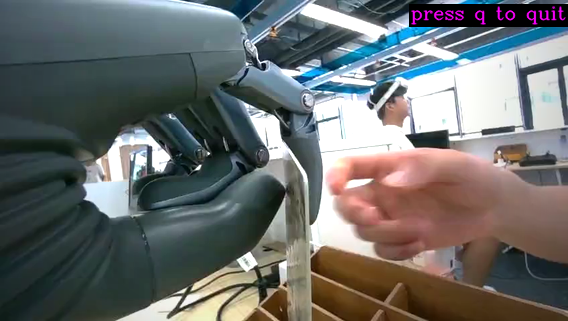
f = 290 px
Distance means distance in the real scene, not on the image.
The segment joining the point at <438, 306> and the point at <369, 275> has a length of 5.6 cm.
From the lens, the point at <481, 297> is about 16.3 cm away.
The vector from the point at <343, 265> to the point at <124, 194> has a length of 148.7 cm.
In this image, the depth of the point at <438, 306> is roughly 18.1 cm.
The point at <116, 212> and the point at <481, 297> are 159.2 cm apart.
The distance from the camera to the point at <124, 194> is 144.5 cm.
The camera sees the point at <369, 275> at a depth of 22.7 cm.
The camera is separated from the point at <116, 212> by 141.6 cm.
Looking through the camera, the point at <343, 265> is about 25.1 cm away.
